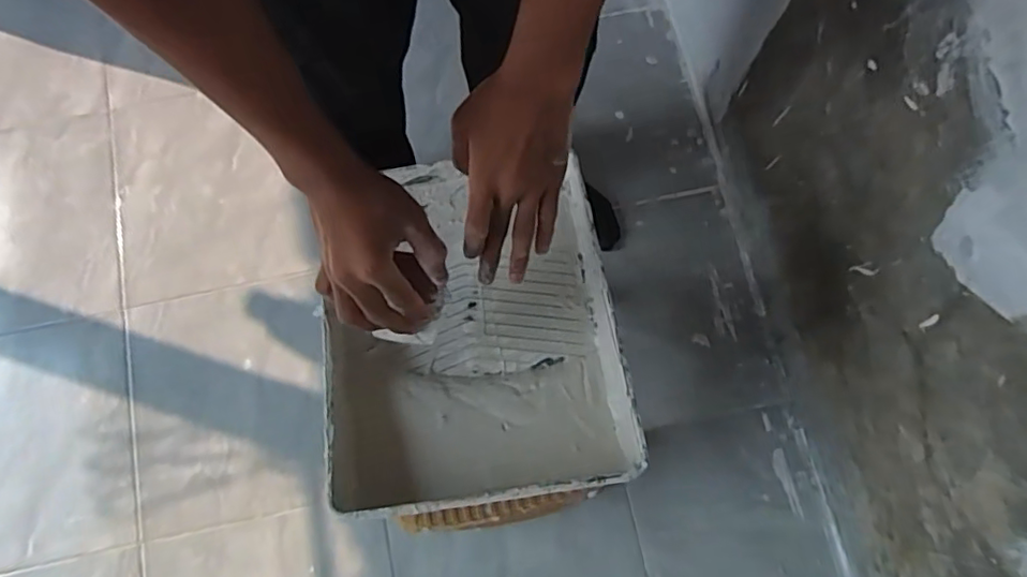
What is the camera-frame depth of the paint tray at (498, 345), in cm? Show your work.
Edges: (448, 161), (448, 509)
True size across the line of sight ≈ 33.5 cm
Size in pixels = 509 - 161 = 348 px
Focal length ≈ 630 px
Distance = focal length · true size / size in pixels = 630 · 33.5 / 348 = 60.6 cm
